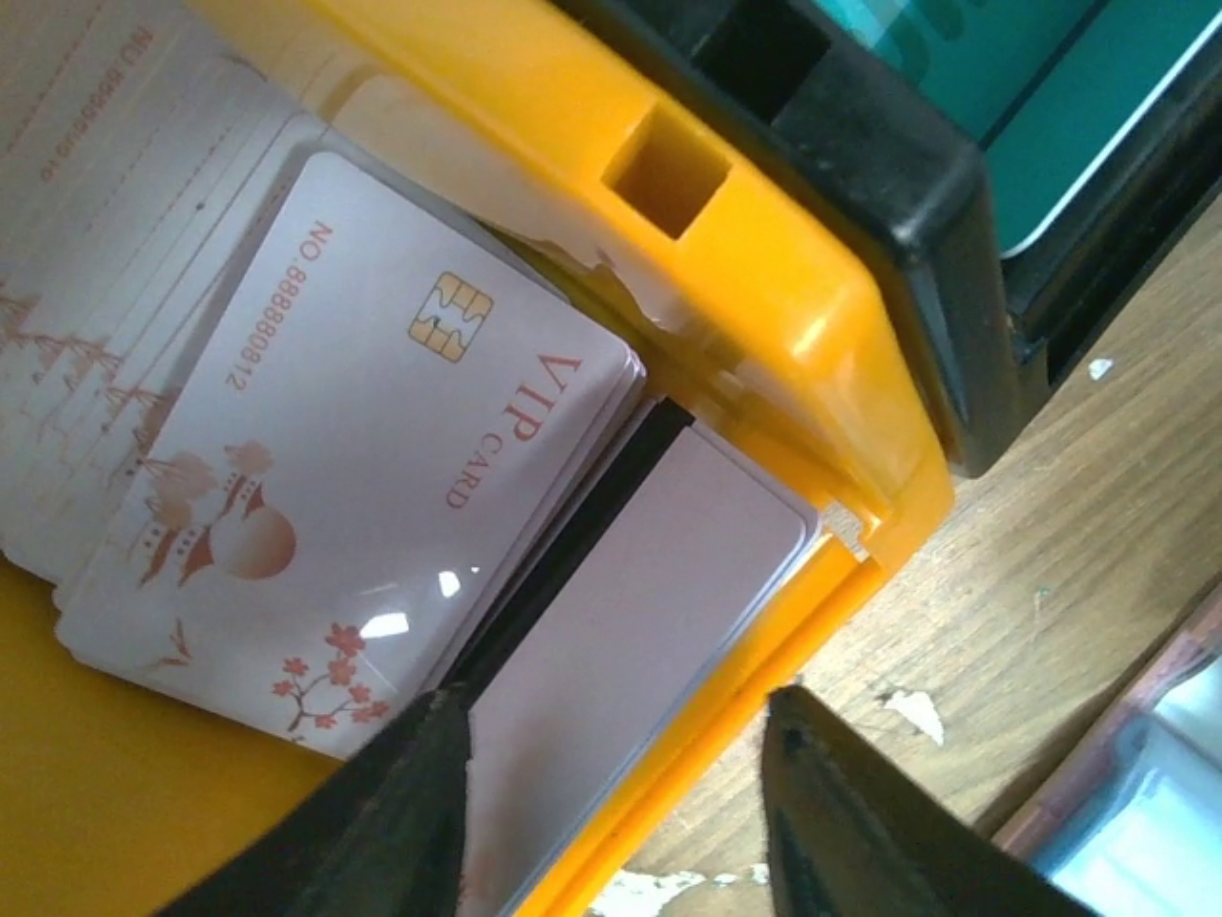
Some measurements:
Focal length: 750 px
Does the width of the white credit card near <388, 402> exceed 1 inch? Answer yes or no.
Answer:
Yes.
Tell me how long the white credit card near <388, 402> is, end to end. Roughly is fine. Say it as you would aloud.
Answer:
Three inches.
Find the distance between the white credit card near <388, 402> and the camera. Roughly is fine. Say it as you would aloud.
Answer:
Four inches.
